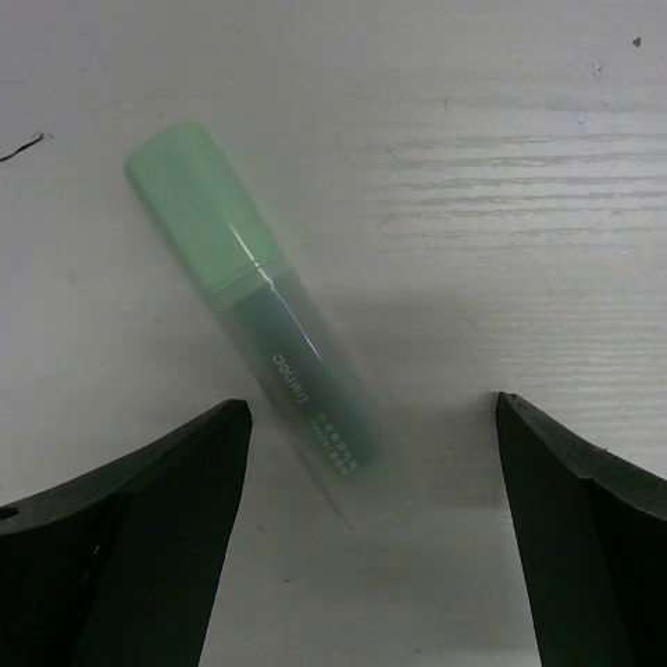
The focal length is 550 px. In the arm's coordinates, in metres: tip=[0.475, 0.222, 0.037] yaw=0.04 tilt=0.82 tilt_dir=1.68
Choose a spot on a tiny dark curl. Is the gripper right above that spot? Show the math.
Tiny dark curl: at (21, 149)
Going straight down, the gripper lands at: (373, 406)
Gap right in the picture ≈ -0.099 m
Gap up in the picture ≈ 0.073 m
Picture right, in the arm's axes = (cos(yaw), sin(yaw)) = (cos(0.04), sin(0.04)) = (0.999, 0.040)
Picture up, in the arm's axes = (-sin(yaw), cos(yaw)) = (-0.040, 0.999)
Move = gap right · picture right + gap up · picture up = -0.099 · (0.999, 0.040) + 0.073 · (-0.040, 0.999) = (-0.102, 0.069) m
Target = tip + move = (0.475, 0.222) + (-0.102, 0.069) = (0.373, 0.291) m
Length of the move = √((-0.102)² + 0.069²) = 0.123 m
Lined up (within 0.02 m)? 0.123 ≥ 0.02, so no
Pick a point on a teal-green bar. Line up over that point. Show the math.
Teal-green bar: at (264, 320)
Going straight down, the gripper lands at: (373, 406)
Gap right in the picture ≈ -0.030 m
Gap up in the picture ≈ 0.024 m
Picture right, in the arm's axes = (cos(yaw), sin(yaw)) = (cos(0.04), sin(0.04)) = (0.999, 0.040)
Picture up, in the arm's axes = (-sin(yaw), cos(yaw)) = (-0.040, 0.999)
Move = gap right · picture right + gap up · picture up = -0.030 · (0.999, 0.040) + 0.024 · (-0.040, 0.999) = (-0.031, 0.023) m
Target = tip + move = (0.475, 0.222) + (-0.031, 0.023) = (0.444, 0.245) m
Length of the move = √((-0.031)² + 0.023²) = 0.039 m
Already lined up (within 0.02 m)? 0.039 ≥ 0.02, so no
